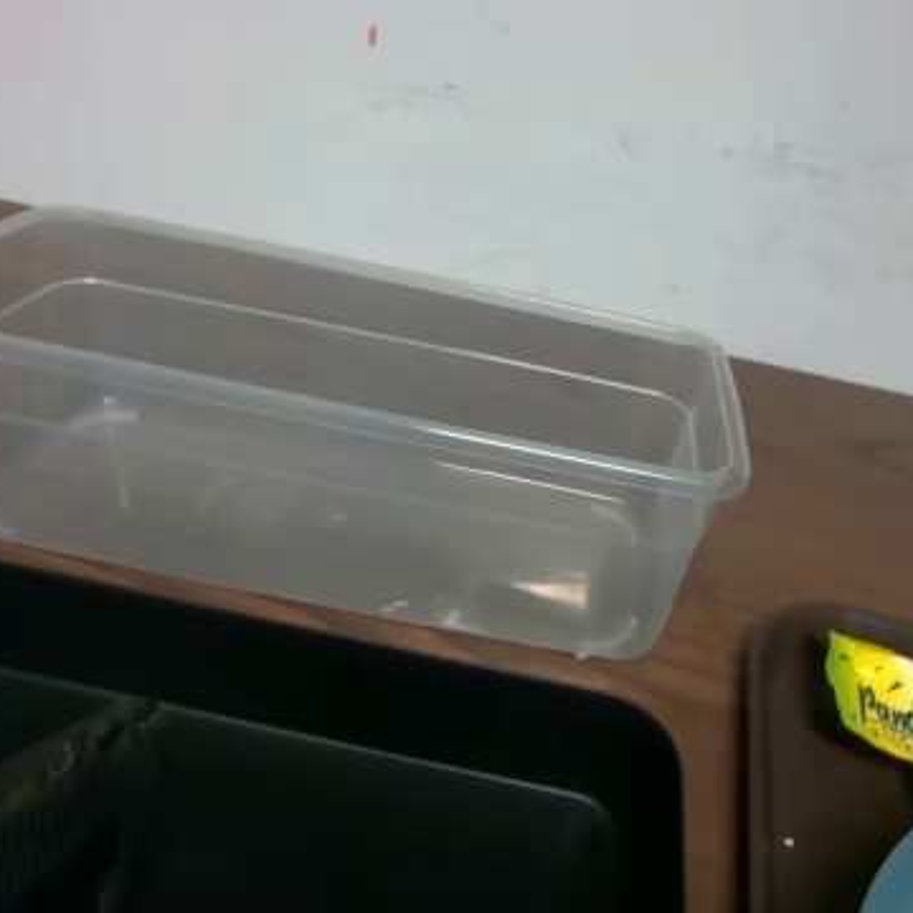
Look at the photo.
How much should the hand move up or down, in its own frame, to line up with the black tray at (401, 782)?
down: 14.0 centimetres
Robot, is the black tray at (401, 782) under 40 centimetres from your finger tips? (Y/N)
Y
